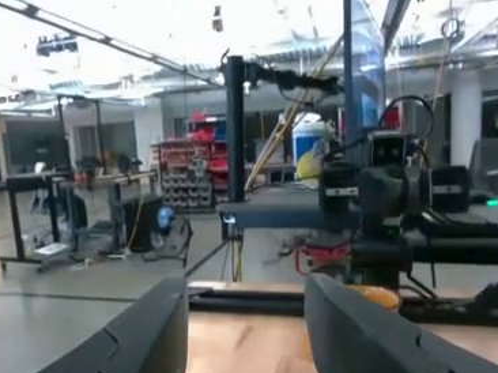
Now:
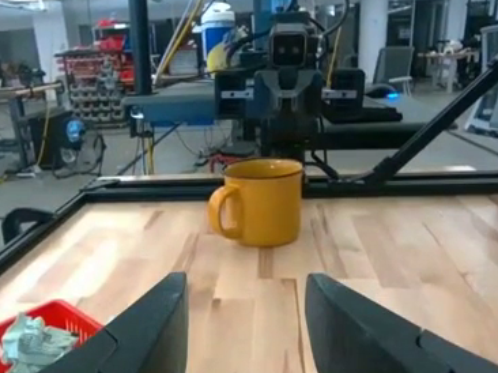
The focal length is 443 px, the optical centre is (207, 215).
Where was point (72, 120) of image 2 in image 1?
[163, 207]
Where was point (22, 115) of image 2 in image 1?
[118, 200]
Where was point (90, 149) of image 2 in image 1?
[177, 234]
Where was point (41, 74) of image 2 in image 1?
[138, 163]
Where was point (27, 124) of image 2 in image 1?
[122, 209]
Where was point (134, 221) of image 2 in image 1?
[225, 336]
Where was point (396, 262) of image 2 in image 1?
out of view
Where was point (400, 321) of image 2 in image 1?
on the gripper
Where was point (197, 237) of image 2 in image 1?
[289, 361]
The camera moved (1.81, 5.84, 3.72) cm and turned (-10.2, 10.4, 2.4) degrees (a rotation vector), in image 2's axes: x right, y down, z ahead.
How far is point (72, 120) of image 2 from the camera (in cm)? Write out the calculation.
Match in image 1: (163, 207)
Lens distortion: small
With the camera's turn undone = (163, 207) rotated by (10.2, -10.4, -2.4) degrees = (75, 129)
Parallax in y = 129 − 120 = 9 px, too small to triangulate
Estimated depth ≈ 400.2 cm
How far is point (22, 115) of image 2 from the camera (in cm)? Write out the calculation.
Match in image 1: (118, 200)
Lens distortion: small
With the camera's turn undone = (118, 200) rotated by (10.2, -10.4, -2.4) degrees = (25, 122)
Parallax in y = 122 − 115 = 7 px, too small to triangulate
Estimated depth ≈ 395.9 cm
